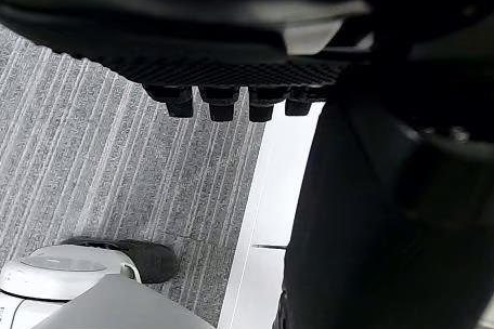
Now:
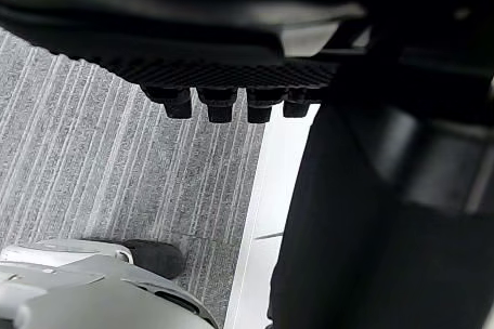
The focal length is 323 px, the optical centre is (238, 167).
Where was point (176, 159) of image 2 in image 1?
[172, 157]
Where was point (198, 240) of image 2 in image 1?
[193, 242]
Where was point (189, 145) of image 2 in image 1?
[186, 143]
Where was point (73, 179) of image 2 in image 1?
[63, 174]
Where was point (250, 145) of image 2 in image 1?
[249, 145]
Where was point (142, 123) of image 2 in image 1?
[138, 118]
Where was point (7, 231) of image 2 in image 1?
out of view
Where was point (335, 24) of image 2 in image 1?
on the gripper
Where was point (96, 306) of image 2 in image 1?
out of view
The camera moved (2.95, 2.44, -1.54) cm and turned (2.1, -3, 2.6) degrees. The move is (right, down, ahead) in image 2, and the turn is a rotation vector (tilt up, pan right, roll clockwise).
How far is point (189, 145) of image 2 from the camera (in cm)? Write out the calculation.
Match in image 1: (186, 143)
Lens distortion: small
With the camera's turn undone = (186, 143) rotated by (-2.1, 3, -2.6) degrees = (203, 157)
Shift in x = 203 − 189 = 14 px
Pixels from centre = 203 − 238 = -35 px
Depth = (focal length × move right − pixels from centre × move ahead) ÷ shift = (323 × 2.95 − (-35) × (-1.54)) ÷ 14 = (952.85 − 53.9) ÷ 14 = 898.95 ÷ 14 = 64.2 cm
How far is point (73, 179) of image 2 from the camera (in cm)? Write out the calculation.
Match in image 1: (63, 174)
Lens distortion: small
With the camera's turn undone = (63, 174) rotated by (-2.1, 3, -2.6) degrees = (85, 193)
Shift in y = 193 − 179 = 14 px
Pixels from centre = 193 − 167 = 26 px
Depth = (focal length × move down − pixels from centre × move ahead) ÷ shift = (323 × 2.44 − 26 × (-1.54)) ÷ 14 = (788.12 − (-40.04)) ÷ 14 = 828.16 ÷ 14 = 59.2 cm
